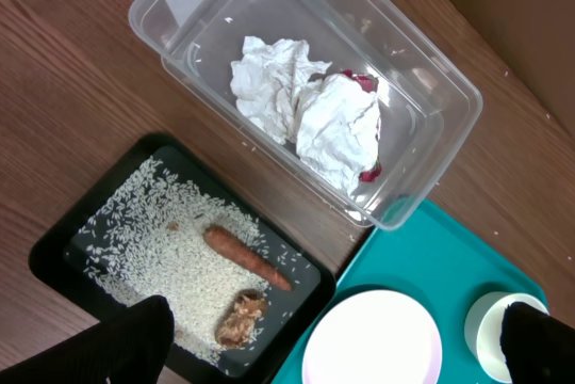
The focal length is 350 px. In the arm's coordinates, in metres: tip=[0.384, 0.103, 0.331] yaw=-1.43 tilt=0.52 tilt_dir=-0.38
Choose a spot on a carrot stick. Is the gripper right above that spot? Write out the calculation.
Carrot stick: at (223, 241)
Where the gripper would land: (262, 218)
Offset right in the image ≈ -0.044 m
Offset up in the image ≈ -0.023 m
Image right, in the arm's axes = (cos(yaw), sin(yaw)) = (cos(-1.43), sin(-1.43)) = (0.140, -0.990)
Image up, in the arm's axes = (-sin(yaw), cos(yaw)) = (0.990, 0.140)
Move = offset right · image right + offset up · image up = -0.044 · (0.140, -0.990) + (-0.023) · (0.990, 0.140) = (-0.029, 0.040) m
Goal = tip + move = (0.384, 0.103) + (-0.029, 0.040) = (0.355, 0.143) m
Length of the move = √((-0.029)² + 0.040²) = 0.049 m
Lined up (within 0.02 m)? 0.049 ≥ 0.02, so no
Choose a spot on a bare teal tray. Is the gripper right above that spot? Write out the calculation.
Bare teal tray: at (428, 260)
Where the gripper would land: (262, 218)
Offset right in the image ≈ 0.223 m
Offset up in the image ≈ -0.061 m
Image right, in the arm's axes = (cos(yaw), sin(yaw)) = (cos(-1.43), sin(-1.43)) = (0.140, -0.990)
Image up, in the arm's axes = (-sin(yaw), cos(yaw)) = (0.990, 0.140)
Move = offset right · image right + offset up · image up = 0.223 · (0.140, -0.990) + (-0.061) · (0.990, 0.140) = (-0.029, -0.229) m
Goal = tip + move = (0.384, 0.103) + (-0.029, -0.229) = (0.355, -0.126) m
Length of the move = √((-0.029)² + (-0.229)²) = 0.231 m
Lined up (within 0.02 m)? 0.231 ≥ 0.02, so no
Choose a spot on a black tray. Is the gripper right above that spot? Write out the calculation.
Black tray: at (59, 255)
Where the gripper would land: (262, 218)
Offset right in the image ≈ -0.211 m
Offset up in the image ≈ -0.036 m
Image right, in the arm's axes = (cos(yaw), sin(yaw)) = (cos(-1.43), sin(-1.43)) = (0.140, -0.990)
Image up, in the arm's axes = (-sin(yaw), cos(yaw)) = (0.990, 0.140)
Move = offset right · image right + offset up · image up = -0.211 · (0.140, -0.990) + (-0.036) · (0.990, 0.140) = (-0.065, 0.204) m
Goal = tip + move = (0.384, 0.103) + (-0.065, 0.204) = (0.319, 0.307) m
Length of the move = √((-0.065)² + 0.204²) = 0.214 m
Lined up (within 0.02 m)? 0.214 ≥ 0.02, so no
